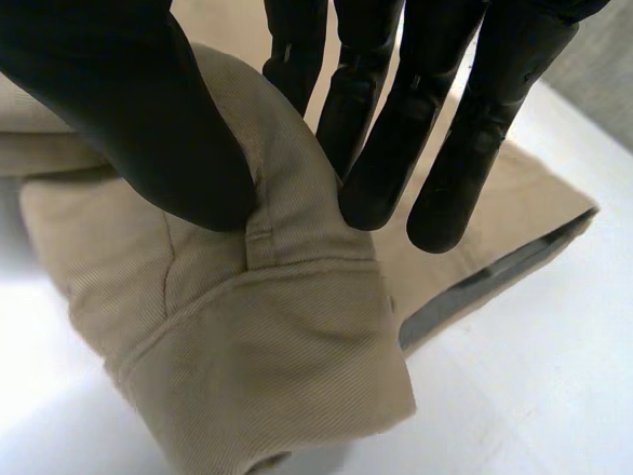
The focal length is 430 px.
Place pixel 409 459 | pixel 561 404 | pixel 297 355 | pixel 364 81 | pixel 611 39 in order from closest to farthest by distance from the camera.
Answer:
pixel 297 355, pixel 364 81, pixel 409 459, pixel 561 404, pixel 611 39

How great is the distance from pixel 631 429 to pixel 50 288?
0.303m

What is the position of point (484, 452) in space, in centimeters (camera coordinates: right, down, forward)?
(7.6, 9.7, 19.2)

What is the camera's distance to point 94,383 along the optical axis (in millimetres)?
152

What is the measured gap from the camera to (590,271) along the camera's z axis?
330 millimetres

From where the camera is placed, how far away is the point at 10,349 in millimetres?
150

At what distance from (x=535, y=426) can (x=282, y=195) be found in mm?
187

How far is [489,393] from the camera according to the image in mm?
215

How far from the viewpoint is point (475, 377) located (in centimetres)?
21.9

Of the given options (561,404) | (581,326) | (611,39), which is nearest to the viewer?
(561,404)

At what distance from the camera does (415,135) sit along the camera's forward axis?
11.9cm

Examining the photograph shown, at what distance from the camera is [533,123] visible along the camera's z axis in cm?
50.3

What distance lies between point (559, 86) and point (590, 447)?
0.579 metres

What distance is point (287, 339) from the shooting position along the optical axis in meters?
0.114

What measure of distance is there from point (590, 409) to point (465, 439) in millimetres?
93

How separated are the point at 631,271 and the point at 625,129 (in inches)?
13.18

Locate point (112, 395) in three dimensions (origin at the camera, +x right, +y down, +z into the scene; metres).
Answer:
(-0.074, 0.058, 0.151)

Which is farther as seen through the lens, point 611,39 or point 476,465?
point 611,39

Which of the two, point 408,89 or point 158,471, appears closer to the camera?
point 408,89

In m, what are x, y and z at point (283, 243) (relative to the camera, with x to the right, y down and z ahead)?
(-0.009, 0.002, 0.114)

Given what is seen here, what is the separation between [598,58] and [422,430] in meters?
0.629

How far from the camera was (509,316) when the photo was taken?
0.848 feet

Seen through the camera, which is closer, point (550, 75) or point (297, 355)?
point (297, 355)
